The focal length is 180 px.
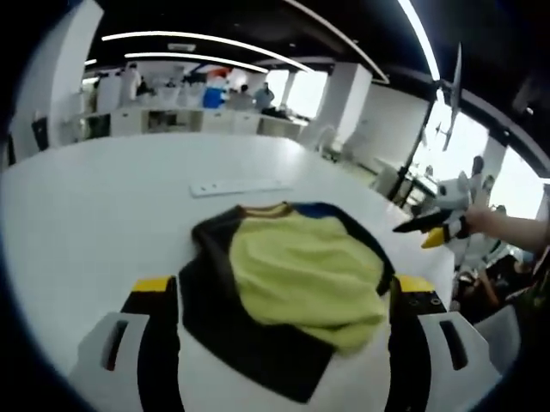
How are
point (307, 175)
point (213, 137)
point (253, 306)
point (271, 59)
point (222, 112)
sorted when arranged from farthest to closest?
point (271, 59) > point (222, 112) > point (213, 137) > point (307, 175) > point (253, 306)

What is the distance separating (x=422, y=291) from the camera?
0.07 meters

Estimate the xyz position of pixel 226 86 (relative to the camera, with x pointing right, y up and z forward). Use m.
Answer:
(-1.823, 3.793, 4.912)

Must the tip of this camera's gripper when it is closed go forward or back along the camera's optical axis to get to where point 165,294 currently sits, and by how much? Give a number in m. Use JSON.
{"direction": "back", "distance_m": 0.053}

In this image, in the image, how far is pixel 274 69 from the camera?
5.25 meters

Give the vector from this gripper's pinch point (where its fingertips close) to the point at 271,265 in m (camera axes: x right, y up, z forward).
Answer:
(-0.013, -0.041, 0.128)

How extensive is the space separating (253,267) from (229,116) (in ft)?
7.34

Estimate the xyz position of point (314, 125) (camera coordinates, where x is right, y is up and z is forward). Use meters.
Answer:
(0.467, 1.116, 2.483)

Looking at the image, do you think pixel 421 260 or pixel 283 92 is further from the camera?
pixel 283 92

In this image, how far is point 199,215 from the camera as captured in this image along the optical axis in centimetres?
32.7

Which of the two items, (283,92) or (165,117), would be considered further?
(283,92)

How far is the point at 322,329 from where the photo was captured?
18.2cm

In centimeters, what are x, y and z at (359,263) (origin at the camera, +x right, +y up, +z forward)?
(12.9, -10.3, 27.2)

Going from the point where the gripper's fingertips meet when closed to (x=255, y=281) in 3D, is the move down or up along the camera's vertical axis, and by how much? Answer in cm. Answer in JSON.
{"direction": "down", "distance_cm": 5.3}

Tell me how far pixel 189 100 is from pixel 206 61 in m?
4.36

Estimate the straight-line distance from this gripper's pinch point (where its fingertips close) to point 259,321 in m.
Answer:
0.12

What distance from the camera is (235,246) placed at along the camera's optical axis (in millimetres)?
283

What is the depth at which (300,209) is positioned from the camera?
42.5 cm

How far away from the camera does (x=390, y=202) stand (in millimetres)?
700

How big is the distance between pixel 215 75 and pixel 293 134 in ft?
13.90

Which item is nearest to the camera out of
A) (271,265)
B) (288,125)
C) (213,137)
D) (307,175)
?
(271,265)

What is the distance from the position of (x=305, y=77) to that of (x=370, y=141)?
285.9 cm

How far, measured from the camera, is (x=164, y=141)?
0.62m

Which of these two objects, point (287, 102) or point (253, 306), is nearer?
point (253, 306)

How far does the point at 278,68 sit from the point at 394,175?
5.65 m

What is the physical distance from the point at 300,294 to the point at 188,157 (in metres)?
0.54

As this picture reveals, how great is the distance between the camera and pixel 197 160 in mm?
537
